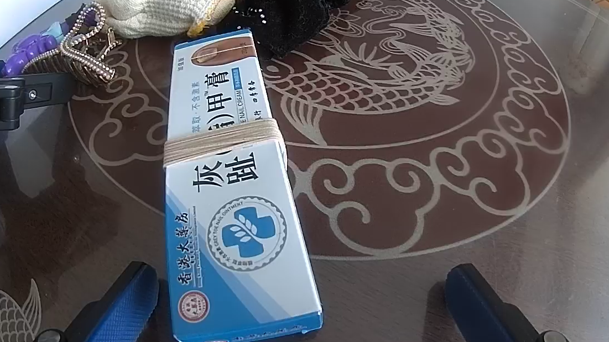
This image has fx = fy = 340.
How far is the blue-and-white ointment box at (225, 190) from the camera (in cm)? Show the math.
Actual span ≈ 4.1 cm
Edge pixels: (164, 202), (288, 179)
Span in pixels = √((288 - 164)² + (202 - 179)²) = 126 px
Distance from the camera = focal length · actual span / span in pixels = 340 · 4.1 / 126 = 11.1 cm
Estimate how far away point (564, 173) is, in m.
0.14
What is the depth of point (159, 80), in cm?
18.0
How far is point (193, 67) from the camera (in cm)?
14.8
